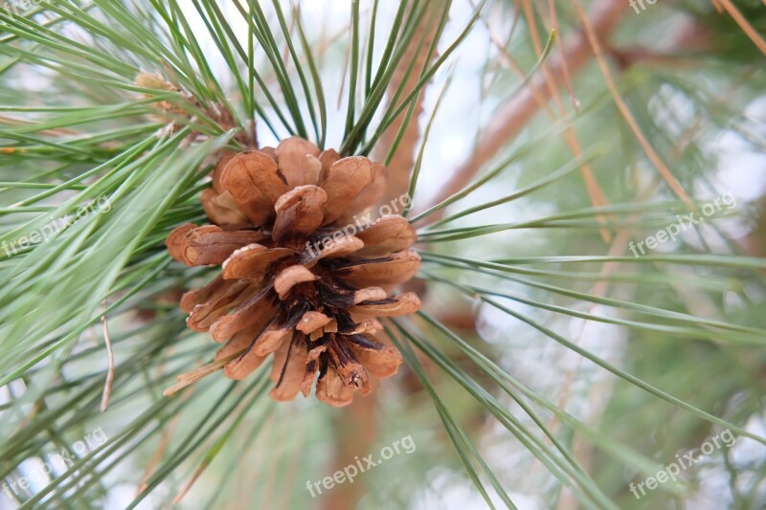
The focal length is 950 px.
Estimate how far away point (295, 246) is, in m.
0.23
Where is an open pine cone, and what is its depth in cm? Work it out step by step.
Position in the image: (300, 270)
Endpoints: (263, 147), (340, 404)
Span in the image = sqrt((340 - 263)^2 + (404 - 147)^2) = 268 px
Actual span: about 6.5 cm
Distance = focal length * actual span / span in the image = 950 * 6.5 / 268 = 23.0 cm
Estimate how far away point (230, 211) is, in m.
0.23
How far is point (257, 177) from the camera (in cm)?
22.4
